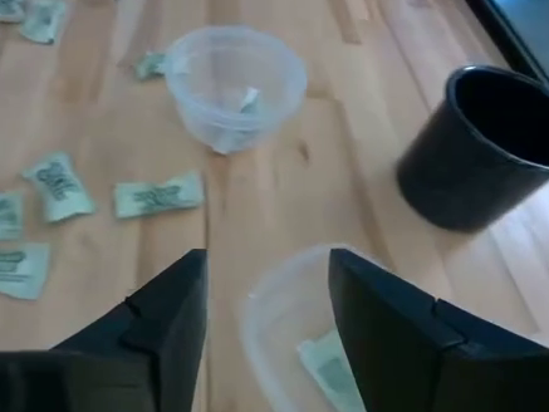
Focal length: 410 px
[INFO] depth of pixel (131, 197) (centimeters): 27.6
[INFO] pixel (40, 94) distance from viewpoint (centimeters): 31.3
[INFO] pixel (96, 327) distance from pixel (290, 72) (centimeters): 29.2
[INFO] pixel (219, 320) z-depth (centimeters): 24.7
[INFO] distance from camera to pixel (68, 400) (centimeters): 3.5
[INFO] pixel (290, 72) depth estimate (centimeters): 32.4
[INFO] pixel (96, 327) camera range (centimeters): 6.3
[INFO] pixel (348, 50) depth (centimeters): 44.5
